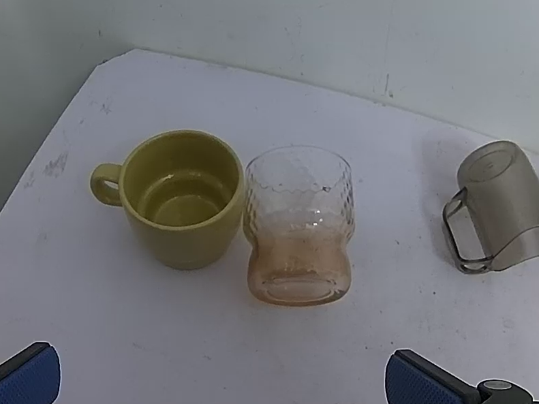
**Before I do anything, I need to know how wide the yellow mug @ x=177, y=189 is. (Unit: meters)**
roughly 0.101 m

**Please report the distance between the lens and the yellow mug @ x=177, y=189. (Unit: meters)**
roughly 0.416 m

